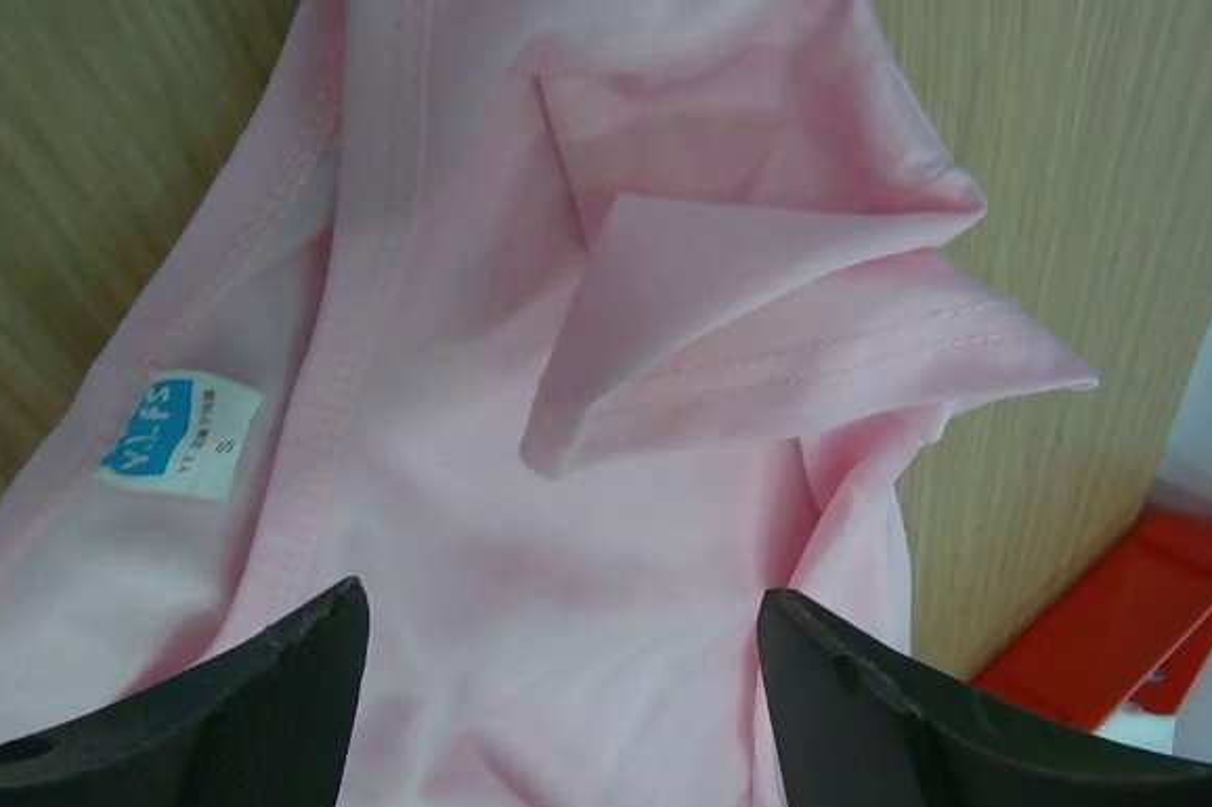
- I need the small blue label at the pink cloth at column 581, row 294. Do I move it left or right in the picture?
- right
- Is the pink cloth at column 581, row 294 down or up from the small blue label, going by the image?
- up
